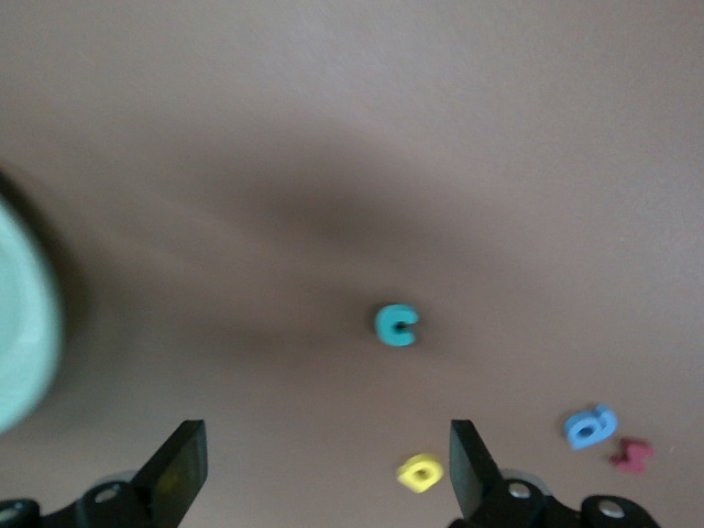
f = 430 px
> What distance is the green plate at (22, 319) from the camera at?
243 millimeters
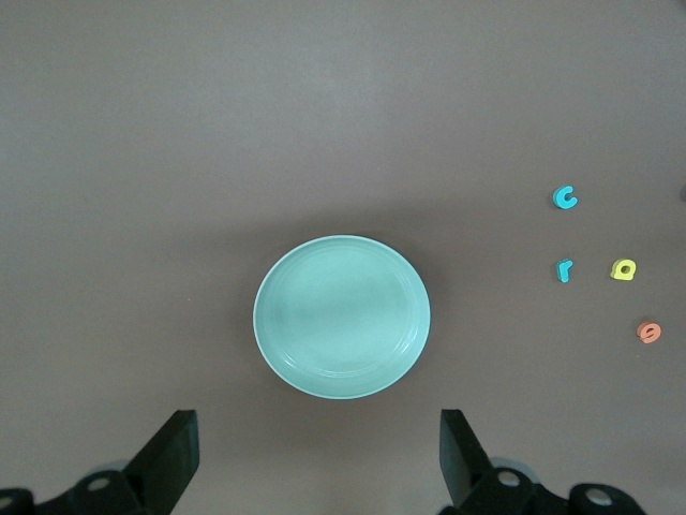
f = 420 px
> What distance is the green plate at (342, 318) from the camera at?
483 millimeters
